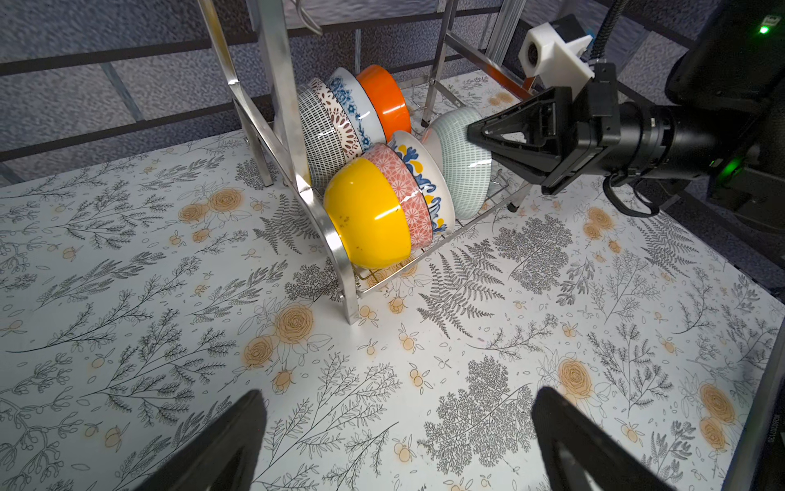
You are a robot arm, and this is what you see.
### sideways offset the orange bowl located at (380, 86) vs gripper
left by 19 millimeters

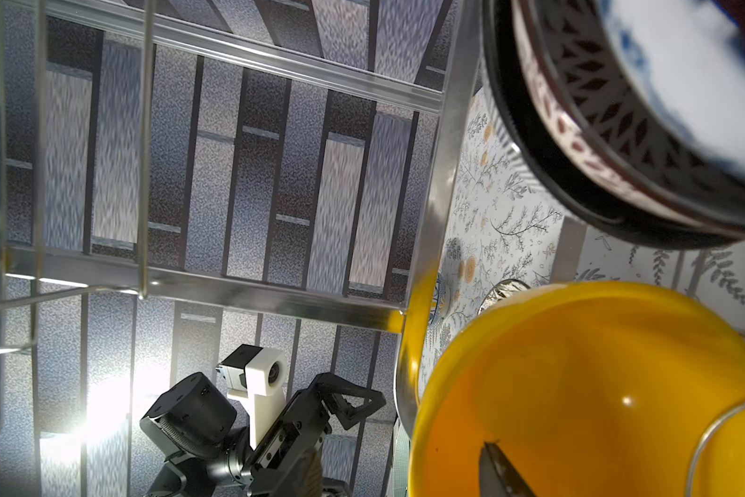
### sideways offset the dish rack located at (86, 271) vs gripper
left by 143 millimeters

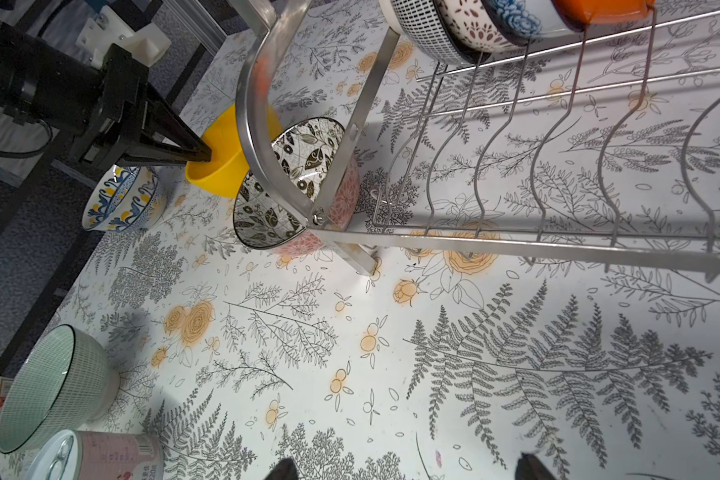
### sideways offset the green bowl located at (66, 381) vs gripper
left by 305 millimeters

